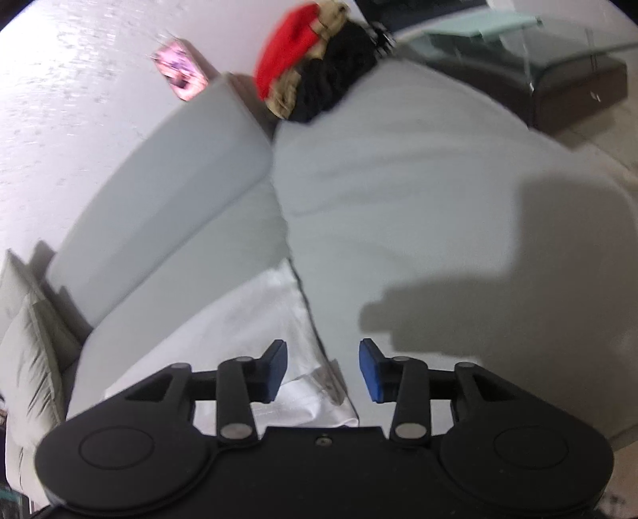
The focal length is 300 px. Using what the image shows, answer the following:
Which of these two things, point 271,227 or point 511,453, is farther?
point 271,227

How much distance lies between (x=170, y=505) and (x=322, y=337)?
0.211 m

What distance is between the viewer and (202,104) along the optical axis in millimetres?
478

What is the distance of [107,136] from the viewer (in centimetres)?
53.7

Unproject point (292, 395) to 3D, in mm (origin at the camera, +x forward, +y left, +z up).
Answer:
(228, 27, -98)

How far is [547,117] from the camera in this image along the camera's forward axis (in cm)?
31.7

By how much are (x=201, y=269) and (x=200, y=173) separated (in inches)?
8.67

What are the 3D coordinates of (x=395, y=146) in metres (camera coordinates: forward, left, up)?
(0.243, -0.063, 0.117)

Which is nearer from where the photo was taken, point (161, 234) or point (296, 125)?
point (296, 125)

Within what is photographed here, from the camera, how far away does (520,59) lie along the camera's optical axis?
0.280 m

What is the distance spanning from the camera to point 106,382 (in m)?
0.452

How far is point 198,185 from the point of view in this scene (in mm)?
550

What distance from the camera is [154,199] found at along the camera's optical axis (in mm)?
557

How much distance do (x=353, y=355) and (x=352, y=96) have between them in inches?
13.09

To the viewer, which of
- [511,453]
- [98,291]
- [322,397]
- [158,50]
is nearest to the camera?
[511,453]

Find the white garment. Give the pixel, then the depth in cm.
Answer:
(247,323), 31.4 cm

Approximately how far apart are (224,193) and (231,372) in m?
0.546

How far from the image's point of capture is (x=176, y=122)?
489mm

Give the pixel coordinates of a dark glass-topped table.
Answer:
(530, 72)
